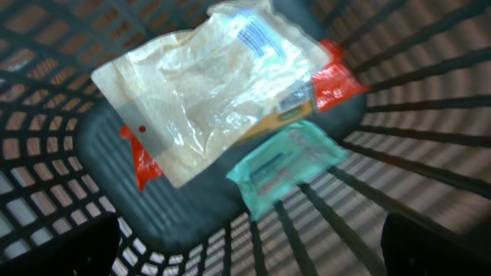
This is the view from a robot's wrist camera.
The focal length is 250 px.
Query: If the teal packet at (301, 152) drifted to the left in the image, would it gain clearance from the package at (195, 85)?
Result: No
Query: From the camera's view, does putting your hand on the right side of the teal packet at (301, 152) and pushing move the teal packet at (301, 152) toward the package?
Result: Yes
